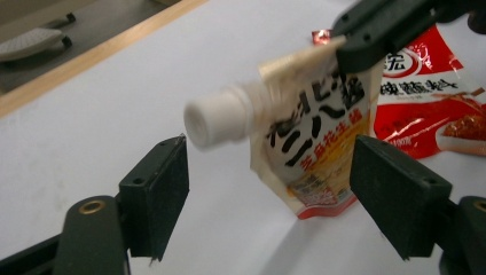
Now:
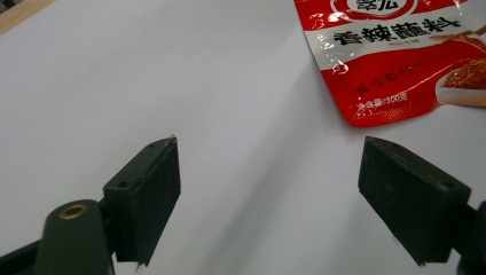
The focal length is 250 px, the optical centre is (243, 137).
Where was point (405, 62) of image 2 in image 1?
[409, 113]
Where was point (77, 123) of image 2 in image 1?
[136, 144]
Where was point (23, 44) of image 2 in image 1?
[98, 80]
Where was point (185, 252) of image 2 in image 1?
[220, 255]
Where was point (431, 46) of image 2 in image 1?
[432, 102]
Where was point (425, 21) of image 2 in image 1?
[428, 81]
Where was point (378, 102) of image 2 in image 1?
hidden
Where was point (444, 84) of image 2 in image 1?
[442, 133]
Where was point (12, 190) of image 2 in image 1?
[83, 193]
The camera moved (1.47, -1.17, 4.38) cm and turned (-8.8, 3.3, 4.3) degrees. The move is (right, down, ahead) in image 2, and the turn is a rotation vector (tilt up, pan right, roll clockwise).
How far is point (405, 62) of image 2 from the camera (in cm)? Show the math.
Same point in image 1: (409, 113)
Lens distortion: small
Corrected for the turn = (409, 113) rotated by (8.8, -3.3, -4.3) degrees = (390, 63)
Parallax in x = 390 - 405 = -15 px
Pixels from centre = 390 - 243 = 147 px
Depth = (focal length × move right - pixels from centre × move ahead) / parallax = (250 × 1.47 - 147 × 4.38) / (-15) = (367.5 - 643.86) / (-15) = -276.36 / (-15) = 18.4 cm
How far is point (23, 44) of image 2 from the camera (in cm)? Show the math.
Same point in image 1: (98, 80)
Lens distortion: small
Corrected for the turn = (98, 80) rotated by (8.8, -3.3, -4.3) degrees = (65, 48)
Parallax in x = 65 - 23 = 42 px
Pixels from centre = 65 - 243 = -178 px
Depth = (focal length × move right - pixels from centre × move ahead) / parallax = (250 × 1.47 - (-178) × 4.38) / 42 = (367.5 - (-779.64)) / 42 = 1147.14 / 42 = 27.3 cm
